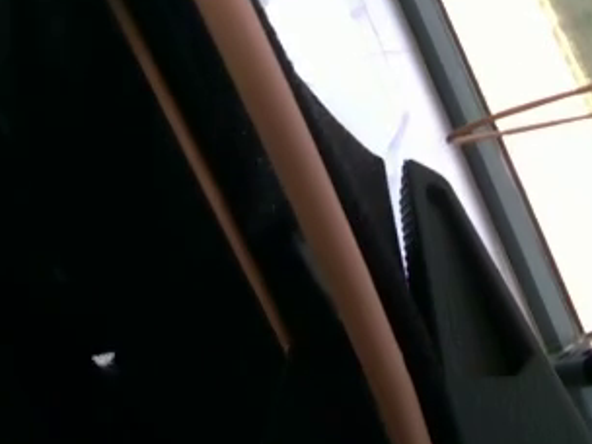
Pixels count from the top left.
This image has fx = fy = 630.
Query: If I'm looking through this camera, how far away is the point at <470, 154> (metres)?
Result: 1.472 m.
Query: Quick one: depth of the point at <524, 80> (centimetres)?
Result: 140.8 cm.
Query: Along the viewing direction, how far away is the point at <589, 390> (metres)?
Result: 1.317 m.
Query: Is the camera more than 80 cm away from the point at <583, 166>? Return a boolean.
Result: True
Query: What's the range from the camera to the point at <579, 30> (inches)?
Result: 49.7 in.
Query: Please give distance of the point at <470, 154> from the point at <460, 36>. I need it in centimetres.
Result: 30.2 cm.
